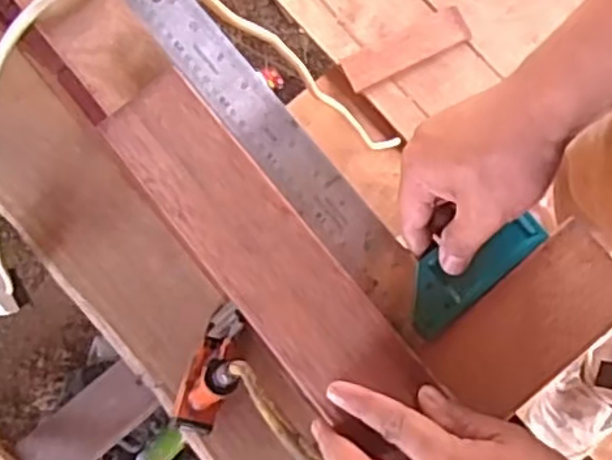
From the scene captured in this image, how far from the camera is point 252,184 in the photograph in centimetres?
48.6

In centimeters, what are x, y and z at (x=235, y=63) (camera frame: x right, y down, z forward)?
(-4.6, -10.9, 50.2)

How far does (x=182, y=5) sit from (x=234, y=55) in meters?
0.050

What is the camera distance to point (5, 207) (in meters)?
1.159

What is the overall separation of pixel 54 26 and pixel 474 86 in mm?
839

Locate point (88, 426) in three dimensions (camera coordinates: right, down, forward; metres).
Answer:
(-0.307, 0.276, 1.124)

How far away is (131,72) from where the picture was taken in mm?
527

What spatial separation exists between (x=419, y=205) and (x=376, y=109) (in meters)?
0.817

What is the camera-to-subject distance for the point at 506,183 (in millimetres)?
415

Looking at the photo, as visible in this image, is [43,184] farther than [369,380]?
Yes

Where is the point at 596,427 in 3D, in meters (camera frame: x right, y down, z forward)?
(0.422, 0.286, 1.125)

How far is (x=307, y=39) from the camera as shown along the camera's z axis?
1.285 metres

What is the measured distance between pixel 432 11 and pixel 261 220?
88.9 cm

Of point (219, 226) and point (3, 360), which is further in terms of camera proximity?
point (3, 360)

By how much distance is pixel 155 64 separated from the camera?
20.73 inches

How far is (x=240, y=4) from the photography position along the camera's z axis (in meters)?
1.330

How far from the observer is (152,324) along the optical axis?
44.67 inches

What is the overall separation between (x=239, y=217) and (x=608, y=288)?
0.755 ft

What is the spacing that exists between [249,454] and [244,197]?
27.88 inches

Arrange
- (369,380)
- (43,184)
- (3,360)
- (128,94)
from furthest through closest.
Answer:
(3,360)
(43,184)
(128,94)
(369,380)

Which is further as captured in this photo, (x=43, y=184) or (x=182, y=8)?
(x=43, y=184)

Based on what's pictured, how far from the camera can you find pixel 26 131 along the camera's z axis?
1.213 meters

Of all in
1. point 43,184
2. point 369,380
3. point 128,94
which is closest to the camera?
point 369,380
